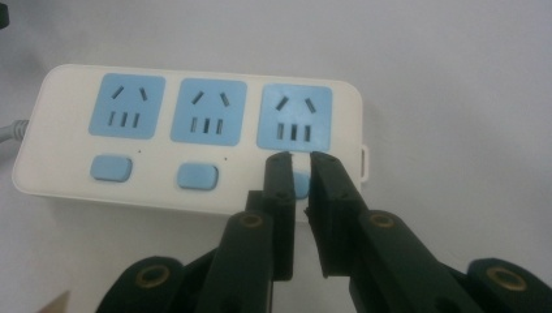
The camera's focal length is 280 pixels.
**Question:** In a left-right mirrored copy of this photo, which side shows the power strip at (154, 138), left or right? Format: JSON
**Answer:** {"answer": "right"}

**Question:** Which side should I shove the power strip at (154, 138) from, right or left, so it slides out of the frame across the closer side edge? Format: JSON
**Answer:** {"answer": "right"}

